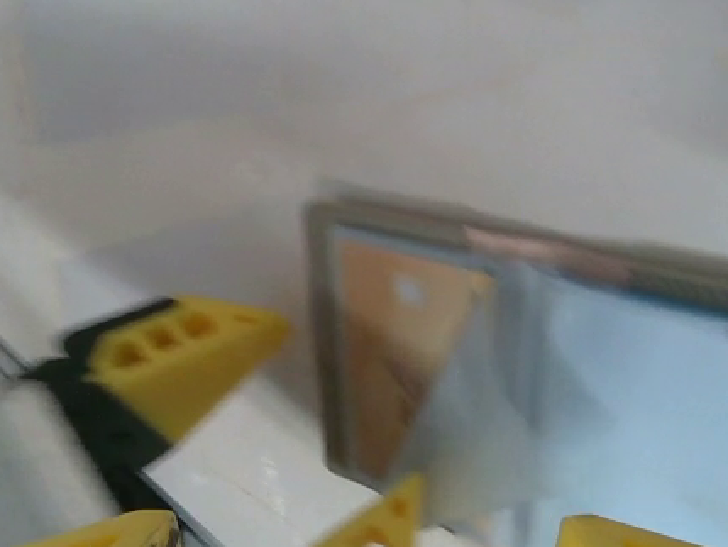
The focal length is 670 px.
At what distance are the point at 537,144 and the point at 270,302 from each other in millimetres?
127

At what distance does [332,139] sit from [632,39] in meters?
0.09

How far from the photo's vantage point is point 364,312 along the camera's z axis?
8.49 inches

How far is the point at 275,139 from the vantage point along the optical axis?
22.3 centimetres

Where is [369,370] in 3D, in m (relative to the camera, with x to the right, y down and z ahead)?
(0.002, 0.032, 0.219)

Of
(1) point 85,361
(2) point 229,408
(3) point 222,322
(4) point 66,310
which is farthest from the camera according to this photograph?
(4) point 66,310

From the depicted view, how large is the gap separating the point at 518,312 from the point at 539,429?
3.1 centimetres

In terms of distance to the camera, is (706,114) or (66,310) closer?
(706,114)

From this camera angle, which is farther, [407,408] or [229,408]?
[229,408]

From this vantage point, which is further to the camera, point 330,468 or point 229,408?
point 229,408

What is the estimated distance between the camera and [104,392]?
18.7cm

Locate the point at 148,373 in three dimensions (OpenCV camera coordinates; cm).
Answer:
(-6.4, 3.0, 19.5)

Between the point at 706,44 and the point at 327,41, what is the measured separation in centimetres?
10.3

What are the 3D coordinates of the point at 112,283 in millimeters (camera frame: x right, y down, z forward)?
(-130, 5, 344)

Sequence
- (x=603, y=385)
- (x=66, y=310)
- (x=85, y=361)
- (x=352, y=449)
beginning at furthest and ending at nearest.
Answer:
(x=66, y=310) → (x=352, y=449) → (x=85, y=361) → (x=603, y=385)

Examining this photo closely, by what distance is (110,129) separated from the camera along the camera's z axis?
0.972 feet

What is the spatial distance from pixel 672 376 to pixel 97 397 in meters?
0.15

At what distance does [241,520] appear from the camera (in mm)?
327

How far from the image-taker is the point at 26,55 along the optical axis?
332 millimetres

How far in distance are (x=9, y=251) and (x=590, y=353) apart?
1.339ft

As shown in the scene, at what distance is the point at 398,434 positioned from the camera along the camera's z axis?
213 mm

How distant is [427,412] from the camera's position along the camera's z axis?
20.1 cm

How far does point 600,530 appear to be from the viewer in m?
0.08
